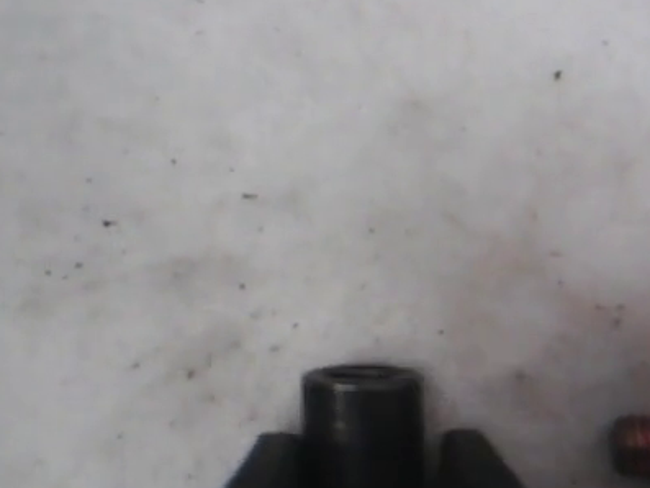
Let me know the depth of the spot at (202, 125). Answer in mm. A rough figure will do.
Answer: 127 mm
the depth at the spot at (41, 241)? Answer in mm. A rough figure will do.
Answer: 132 mm
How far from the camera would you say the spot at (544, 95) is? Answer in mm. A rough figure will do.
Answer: 118 mm
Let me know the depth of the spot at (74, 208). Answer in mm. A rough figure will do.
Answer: 131 mm
